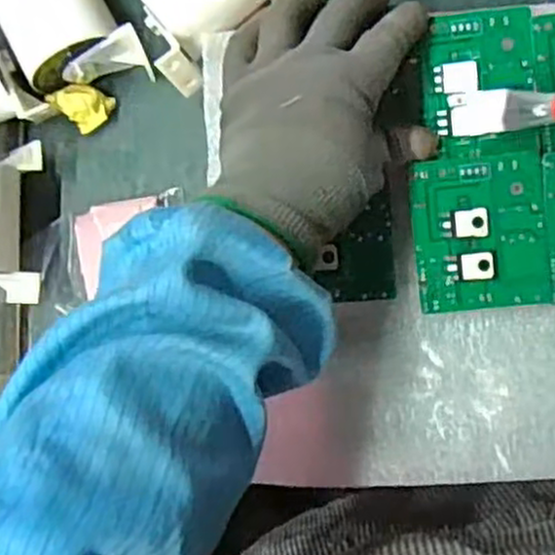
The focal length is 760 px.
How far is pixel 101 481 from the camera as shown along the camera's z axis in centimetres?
27.4

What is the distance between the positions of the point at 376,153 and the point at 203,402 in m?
0.155

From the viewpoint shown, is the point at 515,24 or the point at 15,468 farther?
the point at 515,24

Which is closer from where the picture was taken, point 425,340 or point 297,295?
point 297,295

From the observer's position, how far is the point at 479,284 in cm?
40.8

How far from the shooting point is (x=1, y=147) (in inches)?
20.11

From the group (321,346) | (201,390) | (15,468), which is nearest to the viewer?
(15,468)

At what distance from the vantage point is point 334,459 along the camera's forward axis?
1.359ft

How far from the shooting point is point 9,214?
1.528 ft

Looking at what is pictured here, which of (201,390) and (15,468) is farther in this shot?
(201,390)

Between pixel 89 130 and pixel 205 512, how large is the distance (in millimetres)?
279

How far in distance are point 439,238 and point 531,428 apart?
0.116 meters

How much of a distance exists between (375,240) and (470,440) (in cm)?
12.1

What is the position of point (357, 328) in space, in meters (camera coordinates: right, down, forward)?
(0.046, 0.029, 0.427)

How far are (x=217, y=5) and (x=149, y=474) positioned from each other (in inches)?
11.13

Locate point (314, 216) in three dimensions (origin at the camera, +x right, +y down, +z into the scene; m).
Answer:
(0.017, -0.028, 0.347)

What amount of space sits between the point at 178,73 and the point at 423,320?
20.5 cm

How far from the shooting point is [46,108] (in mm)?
472

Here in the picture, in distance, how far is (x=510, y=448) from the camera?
1.333 feet

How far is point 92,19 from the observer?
1.535ft

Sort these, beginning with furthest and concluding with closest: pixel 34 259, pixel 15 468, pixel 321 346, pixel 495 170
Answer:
pixel 34 259
pixel 495 170
pixel 321 346
pixel 15 468

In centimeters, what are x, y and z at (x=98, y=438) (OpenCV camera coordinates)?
(-6.3, 5.7, 28.3)

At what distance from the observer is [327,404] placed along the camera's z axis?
1.394 ft
